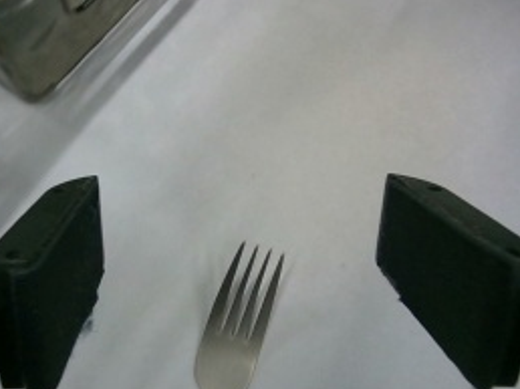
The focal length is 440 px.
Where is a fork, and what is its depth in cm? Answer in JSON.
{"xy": [238, 333], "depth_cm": 18.0}
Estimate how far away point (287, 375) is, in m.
0.176
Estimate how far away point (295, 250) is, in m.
0.194
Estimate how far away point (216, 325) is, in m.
0.181
